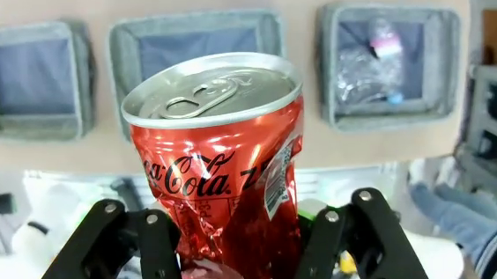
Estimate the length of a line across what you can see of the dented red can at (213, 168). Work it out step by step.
Actual size: about 5.3 cm
Endpoints: (144, 168), (293, 168)
Size in pixels = 293 - 144 = 149 px
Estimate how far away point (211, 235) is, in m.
0.10
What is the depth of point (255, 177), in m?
0.10
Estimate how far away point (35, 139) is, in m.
0.57
